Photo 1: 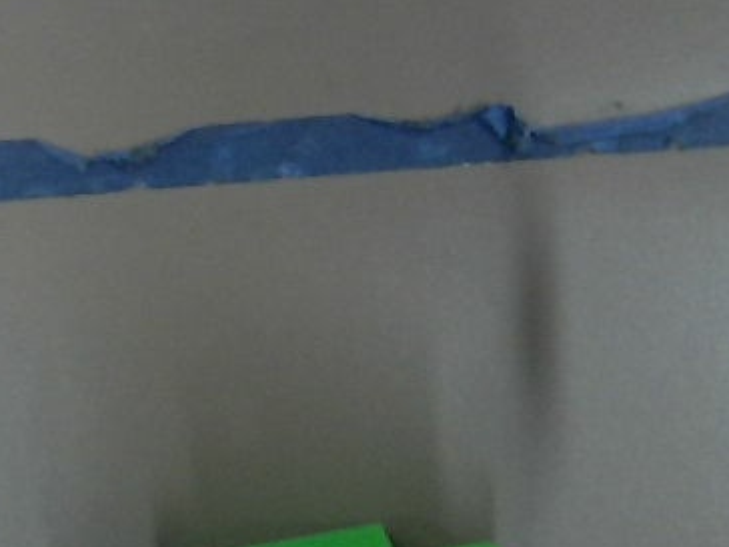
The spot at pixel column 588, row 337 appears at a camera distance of 17 cm.
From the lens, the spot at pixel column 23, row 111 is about 15 cm away.
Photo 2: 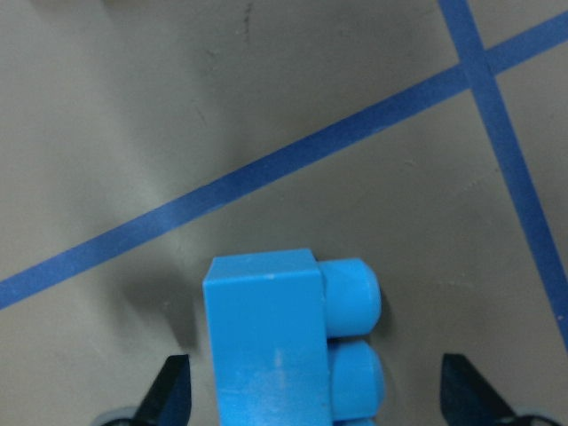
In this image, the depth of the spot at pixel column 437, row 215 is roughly 16 cm.
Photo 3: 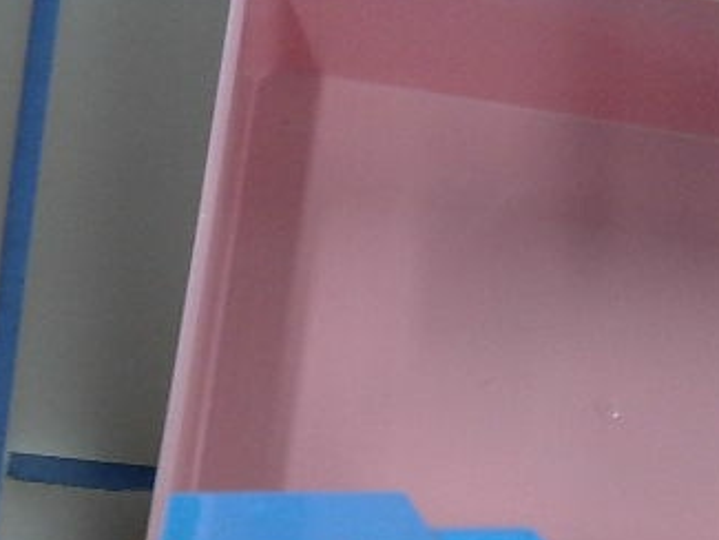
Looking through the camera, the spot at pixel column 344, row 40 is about 37 cm away.
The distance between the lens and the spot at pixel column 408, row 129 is 40 cm.
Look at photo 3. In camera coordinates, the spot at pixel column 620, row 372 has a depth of 40 cm.
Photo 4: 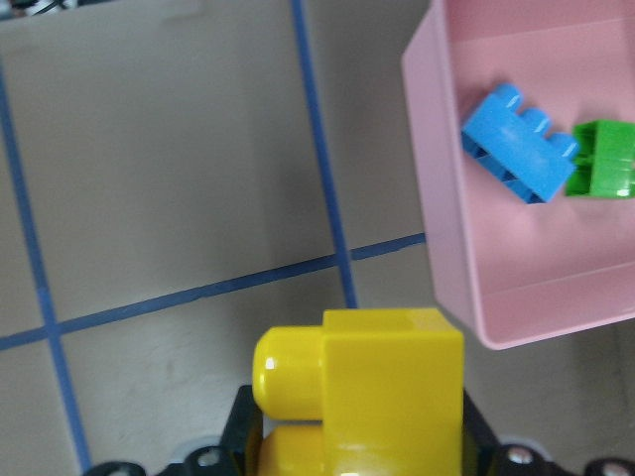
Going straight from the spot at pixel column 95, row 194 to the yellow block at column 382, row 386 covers 33 cm.
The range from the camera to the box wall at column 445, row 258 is 35 cm.
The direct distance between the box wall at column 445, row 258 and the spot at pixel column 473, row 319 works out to 6 cm.
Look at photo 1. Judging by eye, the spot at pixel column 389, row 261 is 16 cm from the camera.
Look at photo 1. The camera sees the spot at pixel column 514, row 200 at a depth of 16 cm.
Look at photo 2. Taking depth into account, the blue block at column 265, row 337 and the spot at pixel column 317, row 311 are 2 cm apart.
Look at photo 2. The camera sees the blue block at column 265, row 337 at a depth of 13 cm.
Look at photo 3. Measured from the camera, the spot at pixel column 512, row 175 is 40 cm away.
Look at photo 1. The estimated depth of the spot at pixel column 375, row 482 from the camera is 17 cm.
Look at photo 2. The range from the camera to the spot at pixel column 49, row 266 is 16 cm.
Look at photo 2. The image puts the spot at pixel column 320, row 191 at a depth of 16 cm.
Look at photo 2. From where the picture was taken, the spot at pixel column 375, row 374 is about 14 cm away.
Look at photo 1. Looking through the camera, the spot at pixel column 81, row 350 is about 16 cm away.
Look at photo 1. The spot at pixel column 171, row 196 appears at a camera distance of 16 cm.
